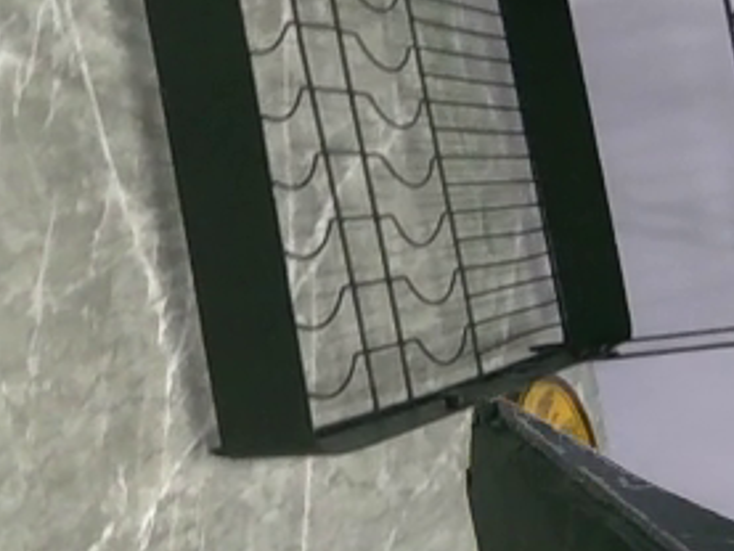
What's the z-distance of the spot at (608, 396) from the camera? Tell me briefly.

Close to 35.4 inches.

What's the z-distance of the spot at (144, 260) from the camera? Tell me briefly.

Close to 17.8 inches.

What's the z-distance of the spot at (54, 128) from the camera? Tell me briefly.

Close to 16.5 inches.

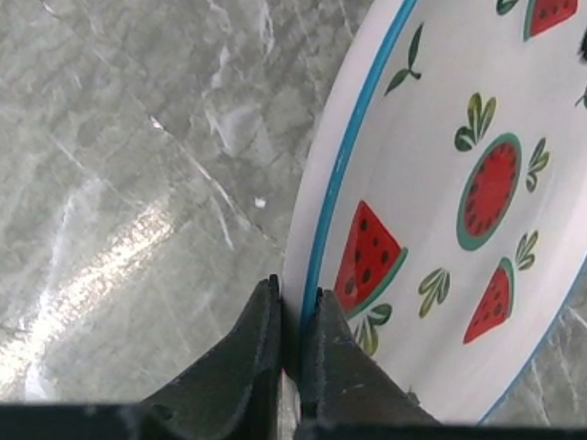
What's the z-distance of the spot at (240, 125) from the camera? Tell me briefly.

Close to 10.8 inches.

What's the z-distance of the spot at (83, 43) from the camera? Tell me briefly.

Close to 10.7 inches.

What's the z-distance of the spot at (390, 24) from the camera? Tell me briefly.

Close to 4.5 inches.

